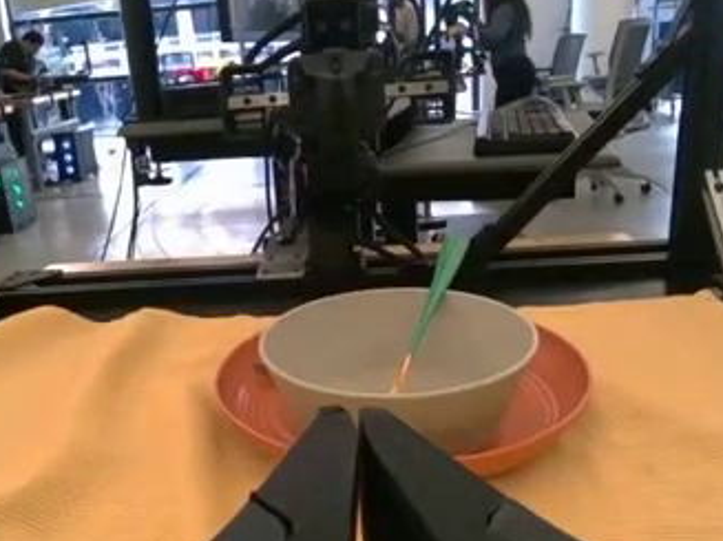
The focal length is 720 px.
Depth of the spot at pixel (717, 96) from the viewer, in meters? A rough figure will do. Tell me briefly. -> Roughly 0.73 m from the viewpoint.
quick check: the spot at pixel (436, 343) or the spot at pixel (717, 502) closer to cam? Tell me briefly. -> The nearer one is the spot at pixel (717, 502).
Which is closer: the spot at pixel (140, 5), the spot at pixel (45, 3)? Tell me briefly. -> I'd say the spot at pixel (140, 5).
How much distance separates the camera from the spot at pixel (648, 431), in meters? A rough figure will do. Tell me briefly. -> The depth is 0.46 m.
